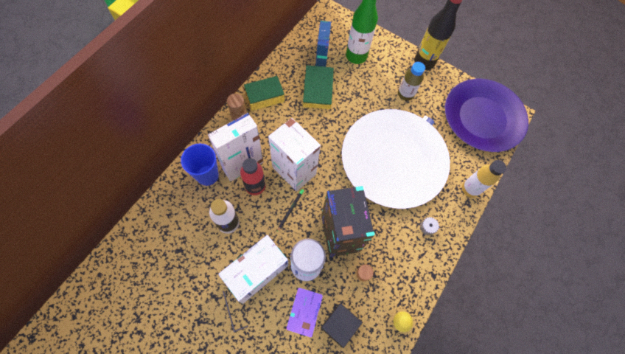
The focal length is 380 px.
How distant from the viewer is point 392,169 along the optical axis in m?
0.923

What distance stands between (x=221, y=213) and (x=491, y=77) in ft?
6.488

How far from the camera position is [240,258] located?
76.2 centimetres

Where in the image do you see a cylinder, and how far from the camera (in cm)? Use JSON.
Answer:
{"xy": [364, 273], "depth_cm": 80.6}

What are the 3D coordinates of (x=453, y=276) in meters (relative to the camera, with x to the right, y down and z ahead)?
(0.647, 0.458, 1.761)

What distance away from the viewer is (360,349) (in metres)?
0.778

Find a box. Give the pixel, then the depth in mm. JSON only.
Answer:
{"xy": [323, 43], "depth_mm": 953}

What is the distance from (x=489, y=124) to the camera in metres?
0.983

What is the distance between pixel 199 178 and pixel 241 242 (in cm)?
16.6

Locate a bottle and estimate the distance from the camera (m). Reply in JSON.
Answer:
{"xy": [411, 82], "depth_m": 0.932}

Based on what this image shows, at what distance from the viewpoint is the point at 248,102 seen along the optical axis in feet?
3.167

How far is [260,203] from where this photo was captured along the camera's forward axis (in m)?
0.880

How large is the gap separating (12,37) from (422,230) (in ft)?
8.085

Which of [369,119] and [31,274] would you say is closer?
[31,274]

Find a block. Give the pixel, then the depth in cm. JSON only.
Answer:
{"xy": [341, 325], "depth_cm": 75.9}

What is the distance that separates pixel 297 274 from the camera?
2.529 ft

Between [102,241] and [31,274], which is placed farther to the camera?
[102,241]

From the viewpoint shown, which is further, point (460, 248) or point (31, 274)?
point (460, 248)

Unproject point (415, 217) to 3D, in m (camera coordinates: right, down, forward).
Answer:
(0.237, 0.093, 0.886)

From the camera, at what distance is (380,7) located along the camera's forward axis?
233.8cm

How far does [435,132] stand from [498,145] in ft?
0.524
